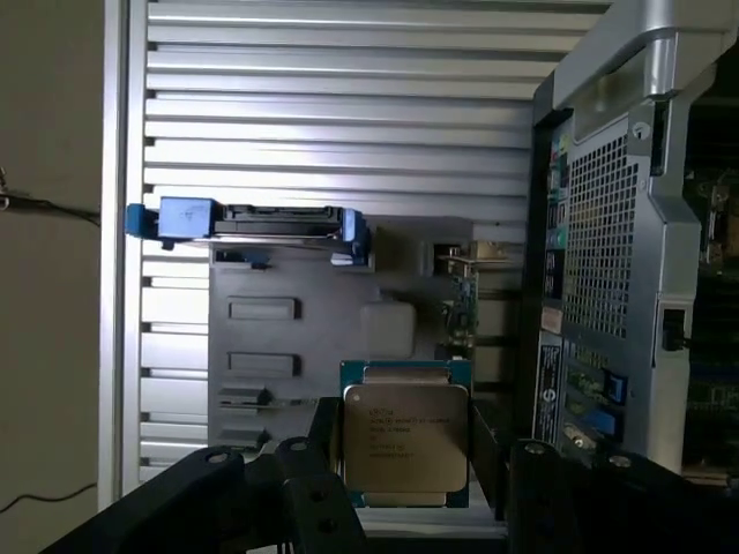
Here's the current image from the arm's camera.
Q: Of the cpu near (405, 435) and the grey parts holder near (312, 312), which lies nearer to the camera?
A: the cpu
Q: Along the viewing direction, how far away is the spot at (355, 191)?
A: roughly 37.9 cm
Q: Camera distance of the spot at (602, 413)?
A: roughly 24.7 cm
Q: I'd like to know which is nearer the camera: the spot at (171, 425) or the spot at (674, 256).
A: the spot at (674, 256)
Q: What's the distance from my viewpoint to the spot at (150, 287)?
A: roughly 38.5 cm
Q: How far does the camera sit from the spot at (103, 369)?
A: roughly 38.4 cm
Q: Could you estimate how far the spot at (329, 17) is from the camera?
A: roughly 37.1 cm
